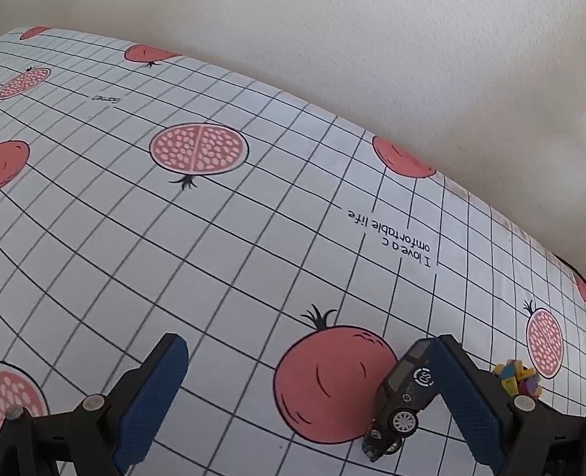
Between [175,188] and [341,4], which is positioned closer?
[175,188]

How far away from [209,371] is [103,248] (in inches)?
3.54

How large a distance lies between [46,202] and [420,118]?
356 mm

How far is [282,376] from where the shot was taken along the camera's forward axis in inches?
5.58

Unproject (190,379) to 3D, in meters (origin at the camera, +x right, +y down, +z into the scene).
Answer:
(-0.048, 0.065, 0.130)

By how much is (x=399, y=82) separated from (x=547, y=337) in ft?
0.964

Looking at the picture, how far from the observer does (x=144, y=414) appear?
7.1 centimetres

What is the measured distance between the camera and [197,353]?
0.138 meters

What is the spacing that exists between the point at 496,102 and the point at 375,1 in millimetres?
164

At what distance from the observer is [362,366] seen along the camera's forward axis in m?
0.154

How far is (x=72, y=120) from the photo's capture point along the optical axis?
202 millimetres

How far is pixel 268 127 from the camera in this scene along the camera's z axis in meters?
0.246

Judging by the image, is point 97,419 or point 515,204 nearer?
point 97,419

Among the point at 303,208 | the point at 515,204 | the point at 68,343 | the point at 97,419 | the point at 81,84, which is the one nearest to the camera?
the point at 97,419

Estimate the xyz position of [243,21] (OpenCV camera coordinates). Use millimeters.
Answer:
(-62, -257, 306)

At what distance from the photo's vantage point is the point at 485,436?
0.197 feet

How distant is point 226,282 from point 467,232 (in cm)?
20.2

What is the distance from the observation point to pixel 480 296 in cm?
20.3

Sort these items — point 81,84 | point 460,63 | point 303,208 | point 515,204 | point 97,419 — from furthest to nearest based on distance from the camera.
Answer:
1. point 515,204
2. point 460,63
3. point 81,84
4. point 303,208
5. point 97,419

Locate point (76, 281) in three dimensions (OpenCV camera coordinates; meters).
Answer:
(-0.116, 0.022, 0.138)

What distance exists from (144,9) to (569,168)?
1.939 ft

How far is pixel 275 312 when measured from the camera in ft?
0.525

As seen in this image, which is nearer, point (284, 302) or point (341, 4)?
point (284, 302)
